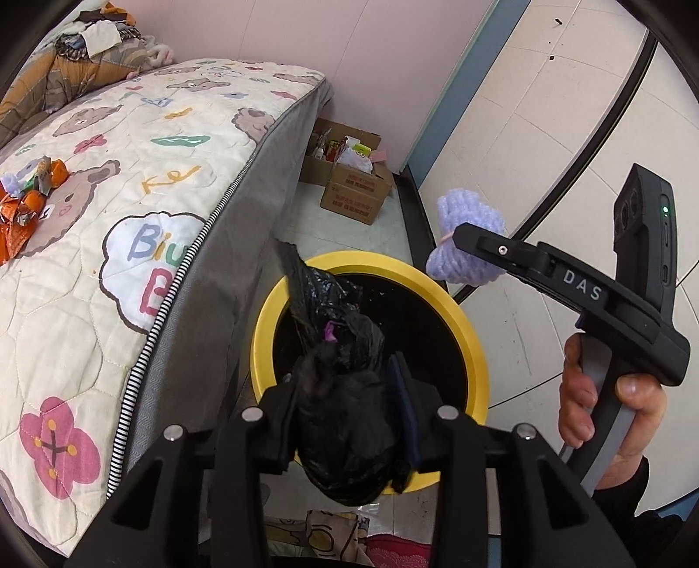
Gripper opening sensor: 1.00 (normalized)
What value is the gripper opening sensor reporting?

The gripper opening sensor reads 1.00 on its normalized scale.

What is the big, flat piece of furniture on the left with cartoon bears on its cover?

A bed

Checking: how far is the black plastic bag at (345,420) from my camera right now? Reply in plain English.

From the lens, the black plastic bag at (345,420) is about 0.073 meters away.

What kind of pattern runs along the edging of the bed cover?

Black and white stripes

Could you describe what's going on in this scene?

A gripper is holding a dark, crumpled plastic bag over a round container on the floor beside a bed. On the right, a hand holds another black device with a fuzzy lavender bundle at its end. Some cardboard boxes sit against the far wall, and there are clothes and orange packages on the bed.

